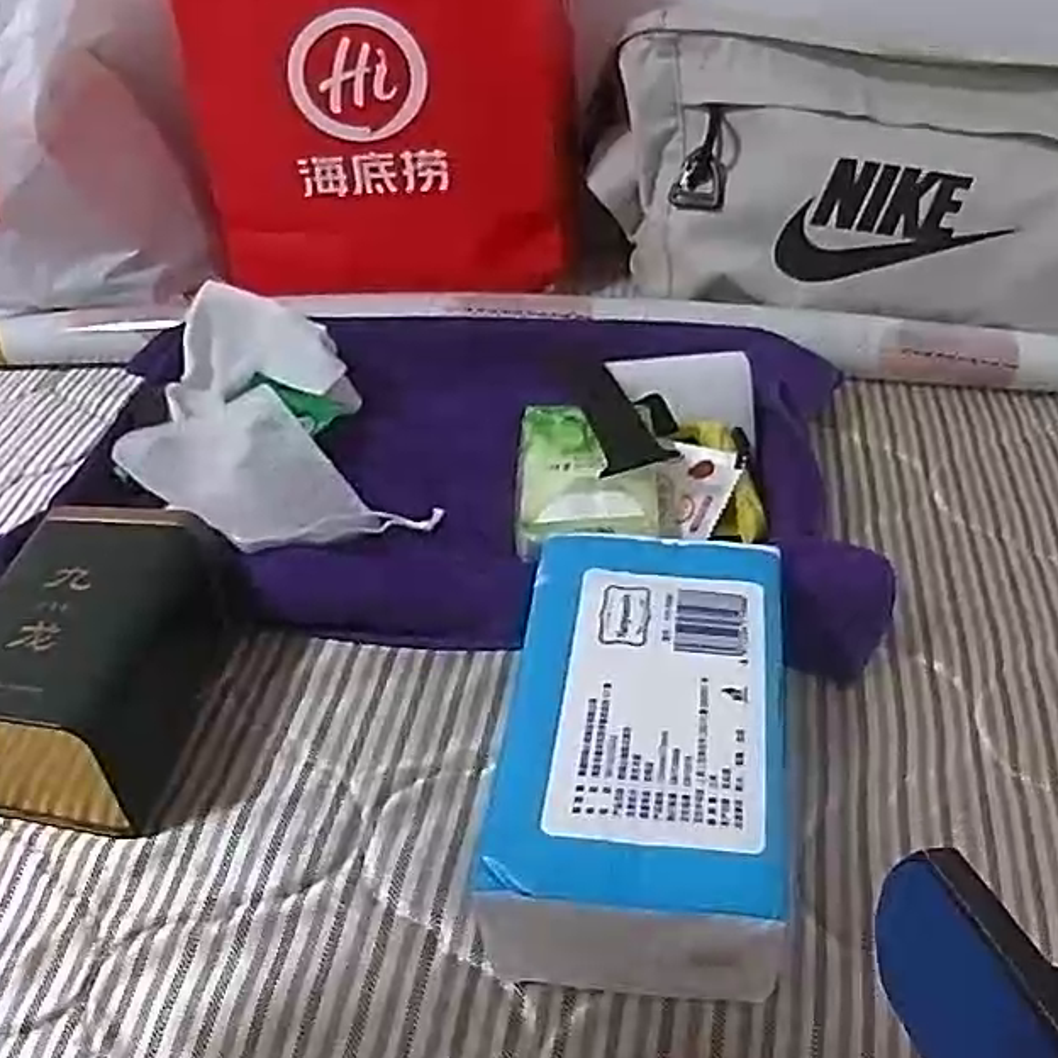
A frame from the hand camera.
To move the black swoosh logo away from the middle of the image, do I slide it left or right?
A. left
B. right
B. right
Which side of the image centre is crowded by the black swoosh logo, left or right?
A. left
B. right
B. right
